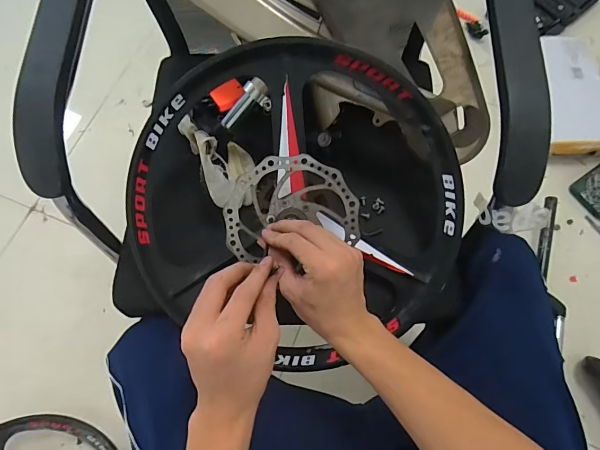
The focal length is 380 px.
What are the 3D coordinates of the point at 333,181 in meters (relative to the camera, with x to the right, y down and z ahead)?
(0.037, -0.048, 0.427)

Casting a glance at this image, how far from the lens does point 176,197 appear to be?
1.744 ft

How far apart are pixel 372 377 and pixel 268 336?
0.108 m

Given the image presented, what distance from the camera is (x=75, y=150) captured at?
3.710ft

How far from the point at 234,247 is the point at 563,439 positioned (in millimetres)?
438

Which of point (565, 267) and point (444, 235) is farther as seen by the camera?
point (565, 267)

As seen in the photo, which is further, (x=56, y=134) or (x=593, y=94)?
(x=593, y=94)

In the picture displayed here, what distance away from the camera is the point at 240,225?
44.1cm

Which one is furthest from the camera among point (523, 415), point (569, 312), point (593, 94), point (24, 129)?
point (593, 94)

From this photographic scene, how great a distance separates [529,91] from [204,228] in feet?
1.406

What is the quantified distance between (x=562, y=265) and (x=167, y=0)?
1.056 meters

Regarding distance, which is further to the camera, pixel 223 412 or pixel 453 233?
pixel 453 233

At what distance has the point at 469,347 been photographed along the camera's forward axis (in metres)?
0.509

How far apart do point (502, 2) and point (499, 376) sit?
439mm

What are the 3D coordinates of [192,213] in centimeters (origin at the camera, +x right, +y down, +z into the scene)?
(-15.3, -1.6, 54.7)

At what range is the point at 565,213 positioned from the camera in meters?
1.030

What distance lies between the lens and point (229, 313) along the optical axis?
293 millimetres

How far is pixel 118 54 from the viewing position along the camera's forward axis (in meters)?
1.209

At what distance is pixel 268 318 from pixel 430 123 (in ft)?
0.976

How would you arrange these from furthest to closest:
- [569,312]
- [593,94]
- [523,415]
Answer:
[593,94] > [569,312] > [523,415]

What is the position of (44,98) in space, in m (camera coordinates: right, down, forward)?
(-0.252, -0.125, 0.377)

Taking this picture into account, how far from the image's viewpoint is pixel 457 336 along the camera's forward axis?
51.6 cm

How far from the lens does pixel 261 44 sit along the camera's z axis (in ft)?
1.447
